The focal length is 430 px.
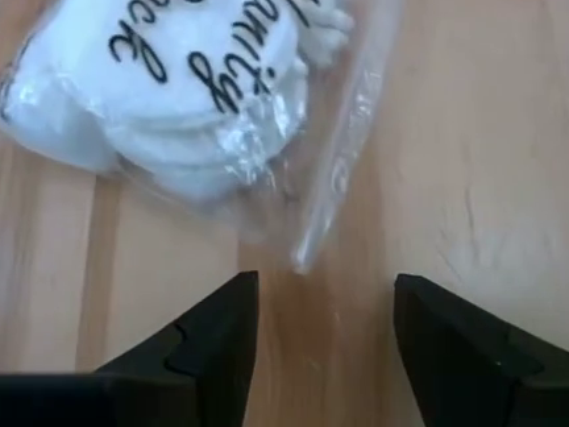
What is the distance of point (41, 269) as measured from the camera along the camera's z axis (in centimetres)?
12.1

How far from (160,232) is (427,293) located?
0.072 m

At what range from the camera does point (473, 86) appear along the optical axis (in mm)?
119

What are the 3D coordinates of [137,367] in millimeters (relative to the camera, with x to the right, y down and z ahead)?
(-21, 22, 60)

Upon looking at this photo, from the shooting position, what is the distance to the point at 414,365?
3.63 inches

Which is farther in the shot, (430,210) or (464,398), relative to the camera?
(430,210)

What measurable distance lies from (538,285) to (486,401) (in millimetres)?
52

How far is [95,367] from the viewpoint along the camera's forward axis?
11.3 cm

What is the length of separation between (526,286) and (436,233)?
25 mm

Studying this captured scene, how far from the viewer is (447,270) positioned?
10.8 cm

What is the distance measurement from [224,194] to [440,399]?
0.071 meters

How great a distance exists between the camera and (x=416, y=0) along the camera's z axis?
12.7 cm

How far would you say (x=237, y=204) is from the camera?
0.390 ft

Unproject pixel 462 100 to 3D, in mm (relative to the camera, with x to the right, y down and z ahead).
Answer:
(49, -31, 118)

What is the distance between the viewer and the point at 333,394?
10.5 centimetres

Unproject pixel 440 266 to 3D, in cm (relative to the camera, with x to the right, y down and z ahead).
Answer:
(4.0, 1.4, 10.9)

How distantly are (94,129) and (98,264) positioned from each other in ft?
0.124

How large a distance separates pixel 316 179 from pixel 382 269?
30mm

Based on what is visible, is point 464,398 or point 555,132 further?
point 555,132

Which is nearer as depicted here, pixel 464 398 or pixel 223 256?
pixel 464 398

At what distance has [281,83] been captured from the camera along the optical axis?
0.346 feet
